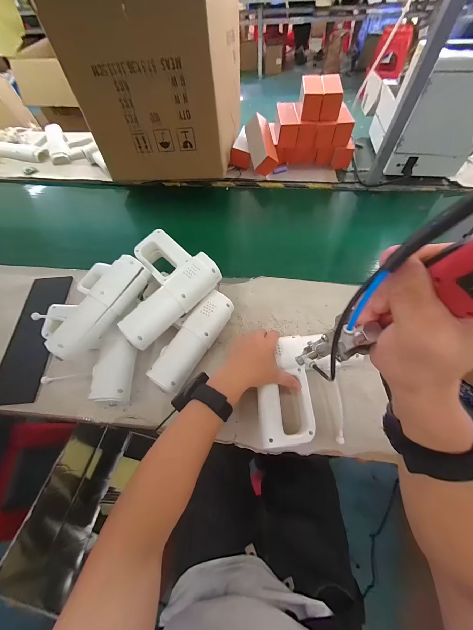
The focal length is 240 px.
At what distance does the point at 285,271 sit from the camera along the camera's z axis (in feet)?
2.988

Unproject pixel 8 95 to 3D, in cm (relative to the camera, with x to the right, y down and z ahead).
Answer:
(-157.6, -151.3, 163.6)

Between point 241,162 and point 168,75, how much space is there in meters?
0.313

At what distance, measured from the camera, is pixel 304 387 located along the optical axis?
406 millimetres

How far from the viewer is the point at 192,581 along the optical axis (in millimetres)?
409

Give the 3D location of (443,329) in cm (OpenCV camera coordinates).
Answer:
(11.5, 0.8, 13.2)

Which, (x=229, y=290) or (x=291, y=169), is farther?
(x=291, y=169)

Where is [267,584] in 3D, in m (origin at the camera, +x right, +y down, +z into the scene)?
(0.049, 0.432, 0.380)

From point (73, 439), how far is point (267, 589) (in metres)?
0.677

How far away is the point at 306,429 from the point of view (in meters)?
0.371

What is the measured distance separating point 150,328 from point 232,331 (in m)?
0.168

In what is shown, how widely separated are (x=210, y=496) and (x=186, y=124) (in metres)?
0.912

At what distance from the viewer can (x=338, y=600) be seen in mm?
378

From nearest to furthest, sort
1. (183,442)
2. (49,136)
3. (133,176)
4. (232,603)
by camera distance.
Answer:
(183,442) < (232,603) < (133,176) < (49,136)

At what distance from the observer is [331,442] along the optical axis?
0.408m

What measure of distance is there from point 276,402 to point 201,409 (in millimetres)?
130

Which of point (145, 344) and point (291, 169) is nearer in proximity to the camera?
point (145, 344)

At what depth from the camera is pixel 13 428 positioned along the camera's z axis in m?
0.646

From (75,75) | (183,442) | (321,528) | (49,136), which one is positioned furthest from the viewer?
(49,136)

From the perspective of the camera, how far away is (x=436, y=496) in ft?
0.697

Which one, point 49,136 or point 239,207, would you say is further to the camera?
point 49,136

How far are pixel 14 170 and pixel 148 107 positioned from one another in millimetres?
752

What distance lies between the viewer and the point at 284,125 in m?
0.747
